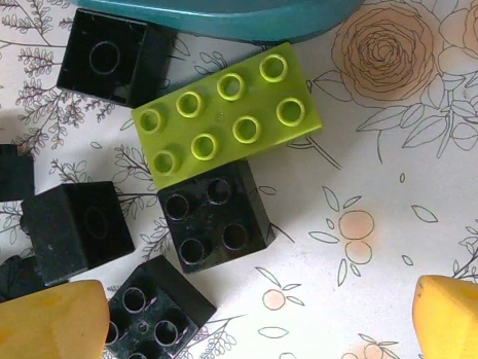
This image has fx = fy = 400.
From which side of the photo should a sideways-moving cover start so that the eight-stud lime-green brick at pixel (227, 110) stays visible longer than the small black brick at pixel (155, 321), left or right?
Left.
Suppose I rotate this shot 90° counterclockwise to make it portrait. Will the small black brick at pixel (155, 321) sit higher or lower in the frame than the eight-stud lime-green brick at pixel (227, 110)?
Lower.
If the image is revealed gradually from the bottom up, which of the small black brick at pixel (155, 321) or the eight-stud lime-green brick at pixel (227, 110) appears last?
The eight-stud lime-green brick.
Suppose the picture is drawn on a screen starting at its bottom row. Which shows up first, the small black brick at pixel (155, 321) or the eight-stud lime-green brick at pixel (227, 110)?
The small black brick.
